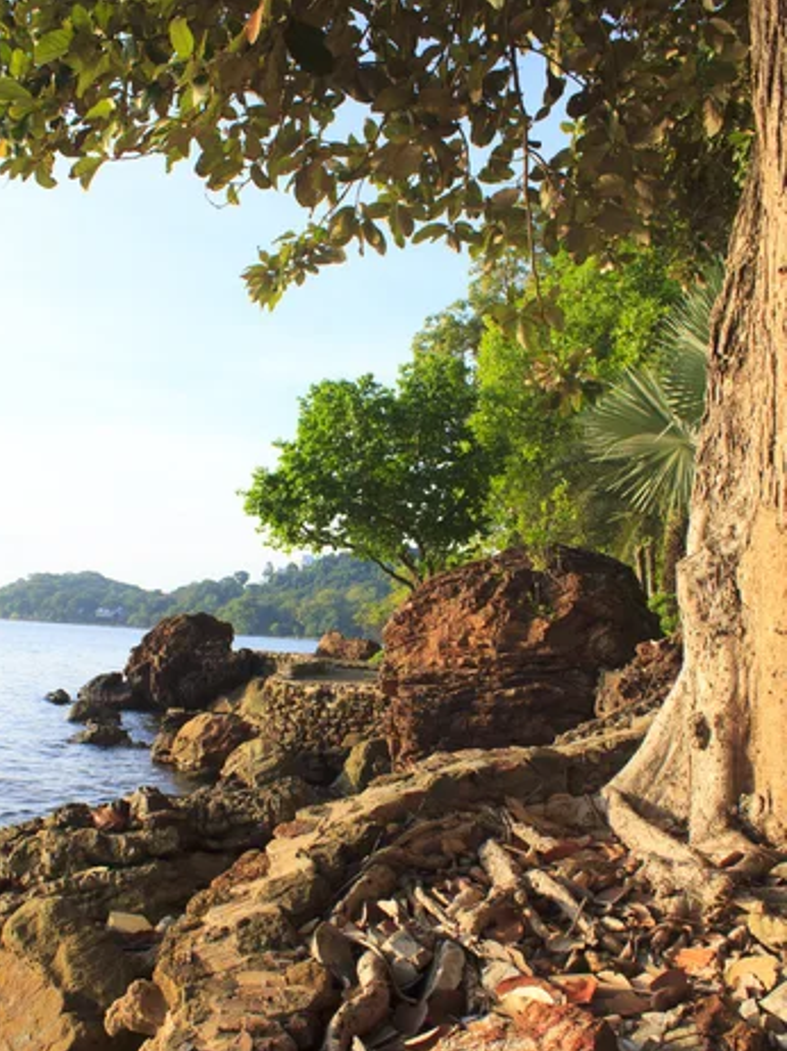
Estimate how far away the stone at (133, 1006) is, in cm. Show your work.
Edge pixels: (106, 1010), (167, 1010)
True size: about 25.3 cm
Size in pixels = 167 - 106 = 61 px
Focal length: about 930 px
Depth = focal length * true size / size in pixels = 930 * 25.3 / 61 = 385.7 cm
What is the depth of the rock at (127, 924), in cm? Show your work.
Edge pixels: (106, 920), (153, 927)
True size: about 27.1 cm
Size in pixels = sqrt((153 - 106)^2 + (927 - 920)^2) = 48 px
Depth = focal length * true size / size in pixels = 930 * 27.1 / 48 = 525.1 cm
